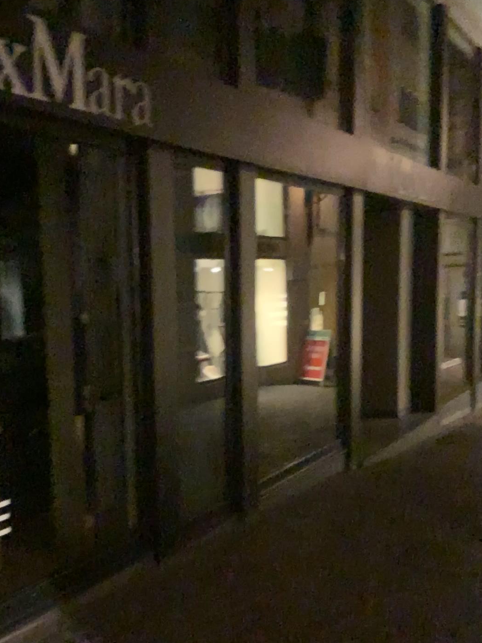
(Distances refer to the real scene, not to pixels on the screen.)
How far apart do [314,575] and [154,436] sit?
4.03ft

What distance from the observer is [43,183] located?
4.54m

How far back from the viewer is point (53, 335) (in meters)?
4.61

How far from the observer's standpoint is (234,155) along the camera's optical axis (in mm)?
4823

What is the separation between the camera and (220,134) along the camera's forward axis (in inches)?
183

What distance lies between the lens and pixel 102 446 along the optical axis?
14.9ft

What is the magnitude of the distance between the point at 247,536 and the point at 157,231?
2103 mm

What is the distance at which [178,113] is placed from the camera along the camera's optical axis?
4355mm

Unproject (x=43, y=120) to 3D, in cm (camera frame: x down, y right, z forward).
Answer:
(-94, -93, 349)

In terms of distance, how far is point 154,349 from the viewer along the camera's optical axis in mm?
4328

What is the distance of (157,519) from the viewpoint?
442cm

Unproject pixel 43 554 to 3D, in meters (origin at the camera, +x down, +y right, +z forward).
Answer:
(1.44, -1.23, 4.51)

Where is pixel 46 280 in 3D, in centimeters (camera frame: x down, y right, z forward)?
(-26, -122, 463)

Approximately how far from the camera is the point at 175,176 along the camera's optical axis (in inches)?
176
